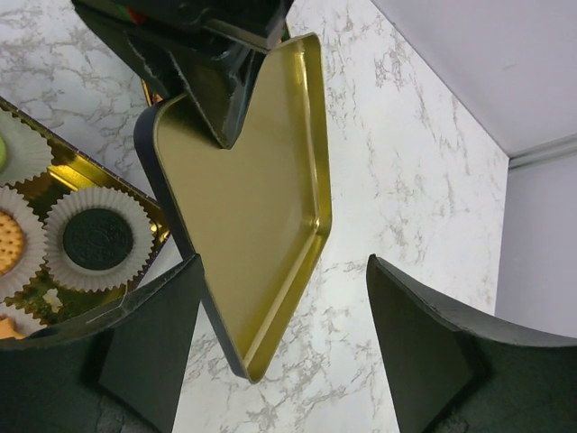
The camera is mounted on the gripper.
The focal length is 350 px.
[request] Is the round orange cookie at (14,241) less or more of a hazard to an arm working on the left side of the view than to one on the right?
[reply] more
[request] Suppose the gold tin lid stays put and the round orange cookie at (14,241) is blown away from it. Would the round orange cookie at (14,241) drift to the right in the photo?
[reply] no
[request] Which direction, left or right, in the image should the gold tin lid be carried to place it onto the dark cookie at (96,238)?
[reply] left
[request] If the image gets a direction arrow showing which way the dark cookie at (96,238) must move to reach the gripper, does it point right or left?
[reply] right
